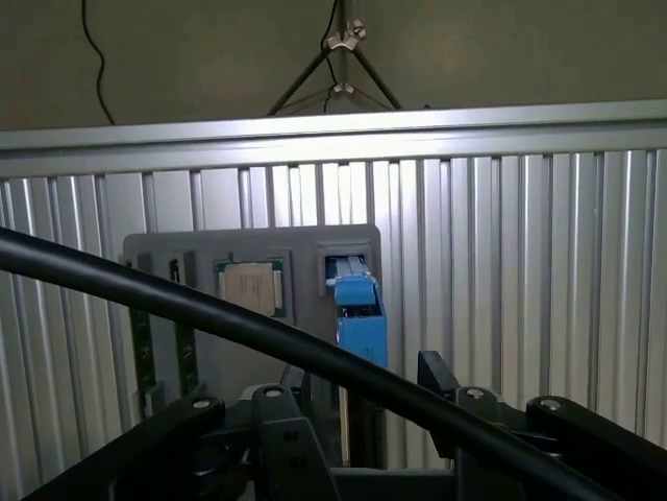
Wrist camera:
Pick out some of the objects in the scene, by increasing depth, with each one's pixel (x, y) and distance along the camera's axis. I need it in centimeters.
1. blue plastic connector: [362, 319]; 17.1 cm
2. green RAM stick: [184, 335]; 32.0 cm
3. green RAM stick: [140, 320]; 32.1 cm
4. gray plastic board: [226, 368]; 33.8 cm
5. black tripod: [348, 39]; 74.7 cm

